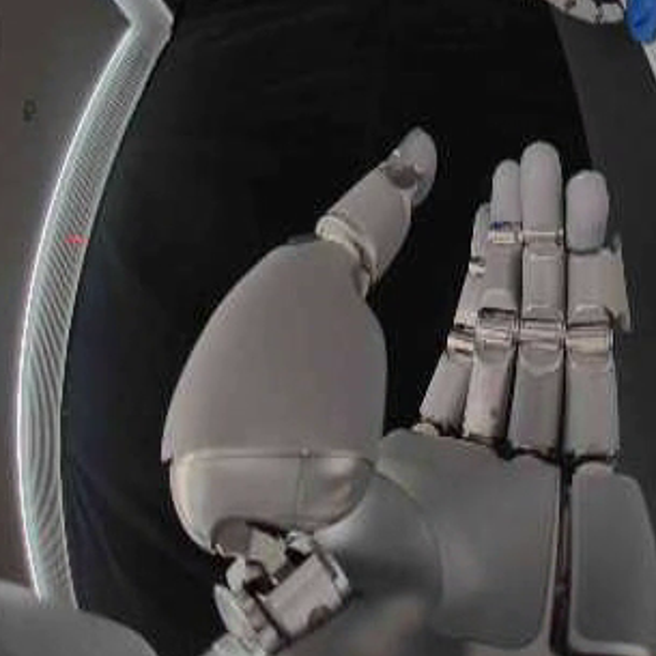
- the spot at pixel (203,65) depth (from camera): 39.0 inches
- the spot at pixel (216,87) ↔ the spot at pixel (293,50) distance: 12.4 inches
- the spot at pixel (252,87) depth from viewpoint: 34.4 inches
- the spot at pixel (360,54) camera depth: 30.0 inches
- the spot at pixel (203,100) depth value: 37.0 inches
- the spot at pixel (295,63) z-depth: 33.0 inches
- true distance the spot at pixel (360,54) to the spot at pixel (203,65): 27.3 inches
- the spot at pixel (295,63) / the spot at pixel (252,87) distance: 6.4 inches
